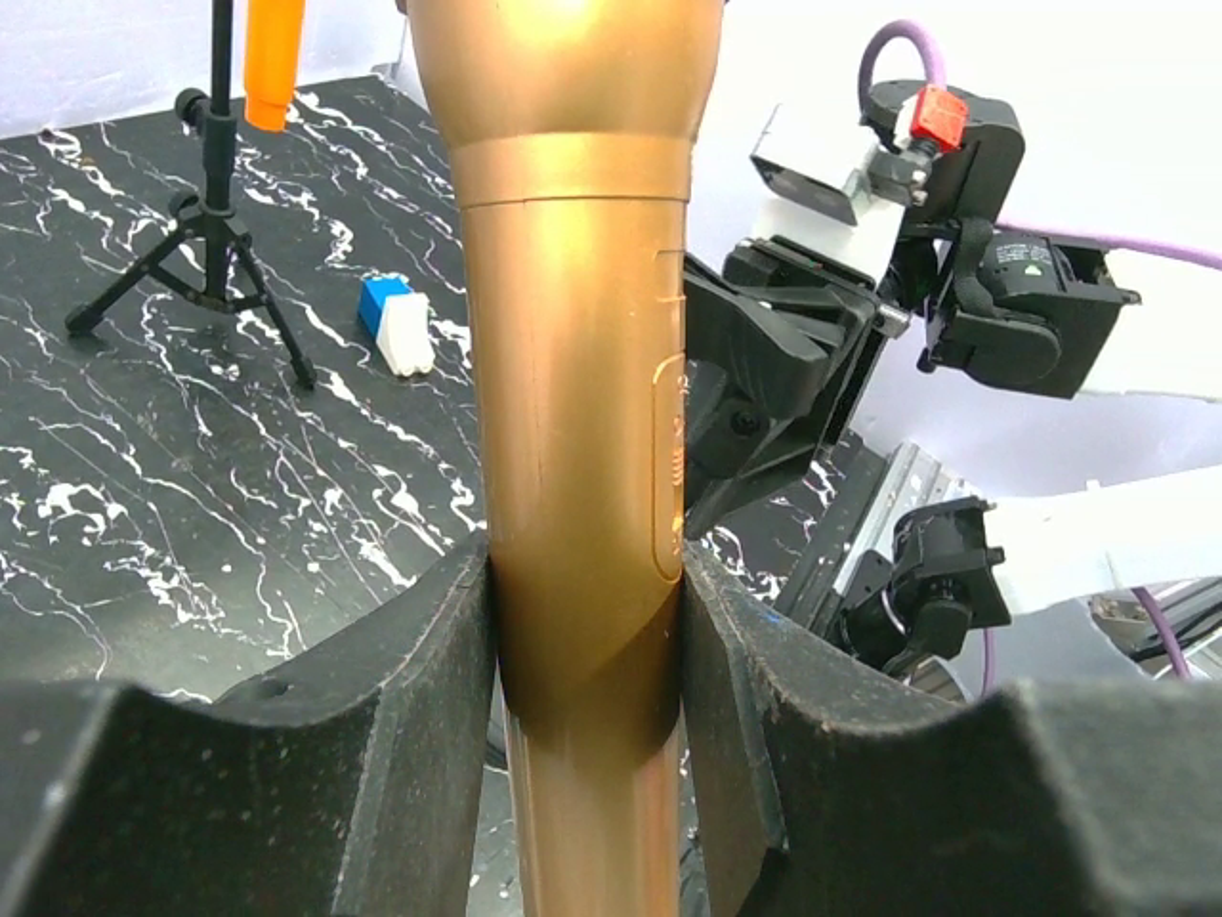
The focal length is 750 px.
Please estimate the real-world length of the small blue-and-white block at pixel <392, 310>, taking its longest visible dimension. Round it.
8 cm

